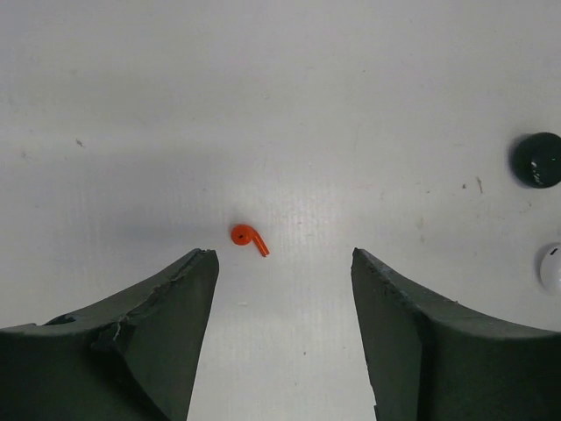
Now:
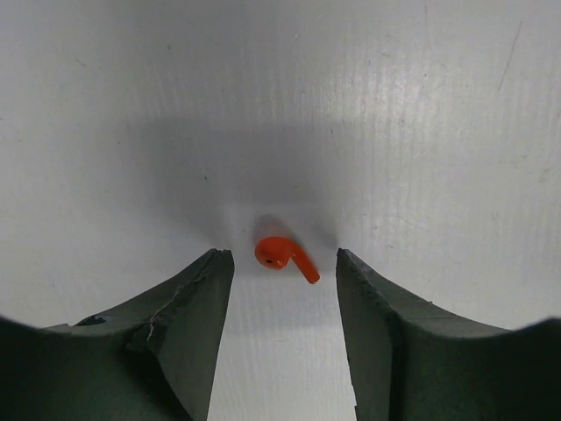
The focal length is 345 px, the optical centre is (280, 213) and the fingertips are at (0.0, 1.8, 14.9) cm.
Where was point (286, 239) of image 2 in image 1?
[250, 226]
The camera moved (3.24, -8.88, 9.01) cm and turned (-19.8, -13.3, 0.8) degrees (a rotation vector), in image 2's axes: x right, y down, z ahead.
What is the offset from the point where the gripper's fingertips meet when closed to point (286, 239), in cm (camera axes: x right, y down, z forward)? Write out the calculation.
Match in image 1: (250, 226)
Lens distortion: small
Corrected for the turn = (250, 226) rotated by (19.8, 13.3, -0.8) degrees = (331, 102)
Shift in y = 102 − 239 = -137 px
Pixels from centre = 102 − 213 = -111 px
Depth = (focal length × move down − pixels from centre × move ahead) / shift = (345 × (-8.88) − (-111) × 9.01) / (-137) = (-3063.6 − (-1000.11)) / (-137) = -2063.49 / (-137) = 15.1 cm
Right of the camera = (x − centre x) × depth / focal length = (286 − 280) × 15.1 / 345 = 0.3 cm
Down from the camera = (y − centre y) × depth / focal length = (239 − 213) × 15.1 / 345 = 1.1 cm
Offset = (right, down, depth) − fingertips = (0.3, 1.1, 15.1) − (0.0, 1.8, 14.9) = (0.3, -0.7, 0.2) cm
Would closing now pinch that exact spot? maybe
